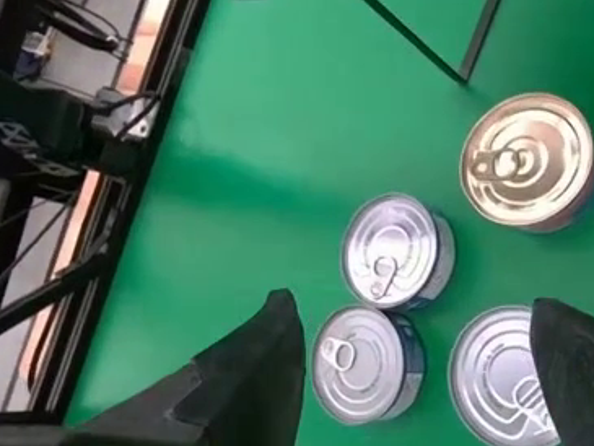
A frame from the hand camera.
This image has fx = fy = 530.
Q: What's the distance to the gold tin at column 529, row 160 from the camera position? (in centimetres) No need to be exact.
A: 33 centimetres
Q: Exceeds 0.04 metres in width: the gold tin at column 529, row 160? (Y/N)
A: Y
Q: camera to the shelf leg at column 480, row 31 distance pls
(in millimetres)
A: 424 millimetres
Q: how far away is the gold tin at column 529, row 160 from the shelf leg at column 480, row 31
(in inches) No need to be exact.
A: 6 inches
